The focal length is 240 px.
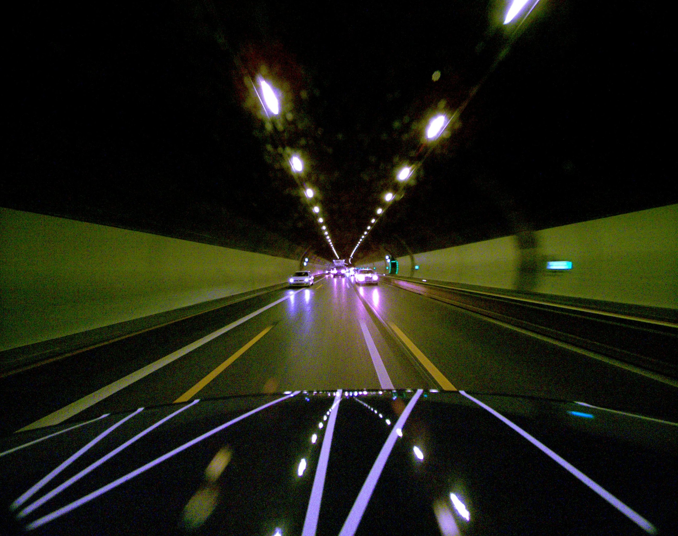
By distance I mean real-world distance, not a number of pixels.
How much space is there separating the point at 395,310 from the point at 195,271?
978 cm

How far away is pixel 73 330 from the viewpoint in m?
6.23

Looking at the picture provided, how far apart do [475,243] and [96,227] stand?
1911 centimetres

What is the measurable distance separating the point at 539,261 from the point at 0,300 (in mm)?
18084

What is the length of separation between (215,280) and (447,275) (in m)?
18.5

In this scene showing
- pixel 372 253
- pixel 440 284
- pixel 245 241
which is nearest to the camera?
pixel 245 241

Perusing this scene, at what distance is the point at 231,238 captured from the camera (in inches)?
572

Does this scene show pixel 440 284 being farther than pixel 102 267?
Yes

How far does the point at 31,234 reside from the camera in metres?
5.48

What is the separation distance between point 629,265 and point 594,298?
150 cm

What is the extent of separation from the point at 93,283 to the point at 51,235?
1653 mm

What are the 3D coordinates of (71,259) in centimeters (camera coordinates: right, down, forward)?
(-720, -31, 639)

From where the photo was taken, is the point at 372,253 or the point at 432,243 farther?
the point at 372,253

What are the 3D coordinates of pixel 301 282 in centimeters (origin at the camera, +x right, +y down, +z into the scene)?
(-327, 103, 2028)

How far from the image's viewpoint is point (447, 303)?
9.46 m

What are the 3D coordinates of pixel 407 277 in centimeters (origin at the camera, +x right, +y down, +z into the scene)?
(878, 88, 3117)

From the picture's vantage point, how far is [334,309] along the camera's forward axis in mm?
9729

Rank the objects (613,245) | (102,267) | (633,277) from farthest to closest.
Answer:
(613,245)
(633,277)
(102,267)

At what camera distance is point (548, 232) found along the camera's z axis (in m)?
10.8

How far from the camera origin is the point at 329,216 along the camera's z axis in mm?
27609

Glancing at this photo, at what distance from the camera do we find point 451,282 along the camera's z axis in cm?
1973

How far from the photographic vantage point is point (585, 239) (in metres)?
9.25
